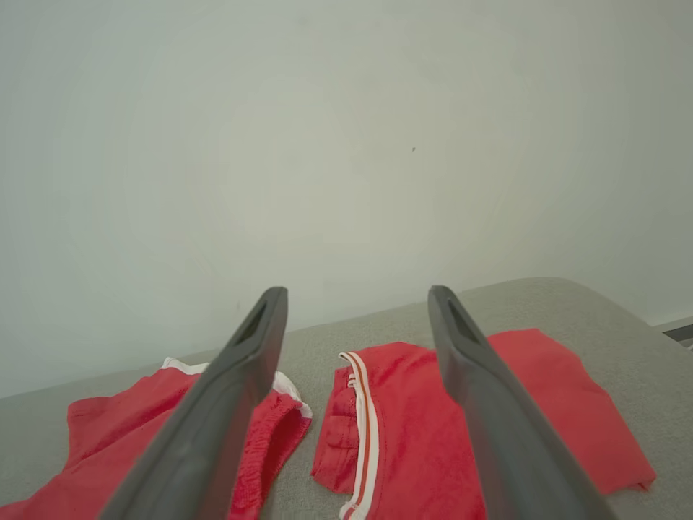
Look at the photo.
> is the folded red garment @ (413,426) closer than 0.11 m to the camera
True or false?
false
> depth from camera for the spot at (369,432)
In camera coordinates, the spot at (369,432) has a depth of 0.272 m.
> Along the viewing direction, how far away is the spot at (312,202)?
The range from the camera to the spot at (312,202) is 0.612 m.
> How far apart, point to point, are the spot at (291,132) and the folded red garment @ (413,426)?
Measured in 3D, the distance from the spot at (291,132) to the folded red garment @ (413,426) is 0.475 m.
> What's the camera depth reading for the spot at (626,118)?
Along the camera's viewing axis, the spot at (626,118) is 0.564 m out.
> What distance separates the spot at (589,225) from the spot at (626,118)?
As the crow flies, the spot at (589,225) to the spot at (626,118) is 0.193 m.
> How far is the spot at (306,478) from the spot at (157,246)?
Measured point to point, the spot at (306,478) and the spot at (157,246) are 0.510 m apart.
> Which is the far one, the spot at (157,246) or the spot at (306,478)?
Looking at the spot at (157,246) and the spot at (306,478), the one further back is the spot at (157,246).
